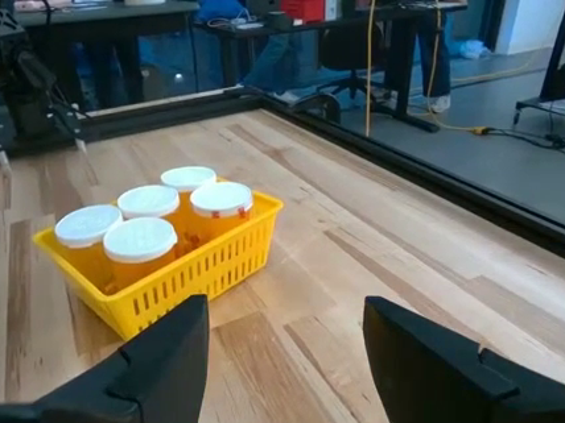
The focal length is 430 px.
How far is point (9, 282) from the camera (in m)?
0.357
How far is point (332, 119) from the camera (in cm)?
67.1
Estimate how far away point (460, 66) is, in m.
4.386
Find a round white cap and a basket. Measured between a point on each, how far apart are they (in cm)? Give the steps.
Round white cap: pixel (148, 202), depth ≈ 31.0 cm
Basket: pixel (225, 261), depth ≈ 30.3 cm
Difference across the image ≈ 7.0 cm
Depth difference = 31.0 - 30.3 = 0.7 cm
Straight-line distance = sqrt(difference across the image^2 + depth difference^2) = sqrt(7.0^2 + 0.7^2) = 7.0 cm
